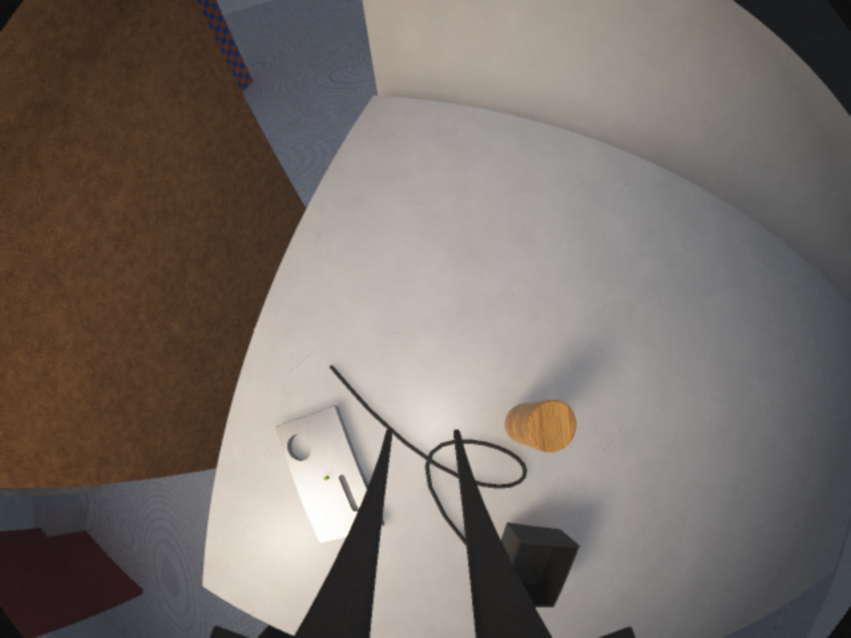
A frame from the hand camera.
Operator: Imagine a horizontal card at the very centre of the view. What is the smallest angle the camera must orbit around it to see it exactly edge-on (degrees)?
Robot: around 73°
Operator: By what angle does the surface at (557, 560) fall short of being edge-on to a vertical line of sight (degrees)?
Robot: around 0°
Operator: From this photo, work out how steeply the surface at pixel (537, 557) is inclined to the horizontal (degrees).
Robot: around 0°
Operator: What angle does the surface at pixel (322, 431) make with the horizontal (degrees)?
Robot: around 0°
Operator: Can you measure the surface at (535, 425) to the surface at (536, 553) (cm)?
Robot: around 16.1 cm
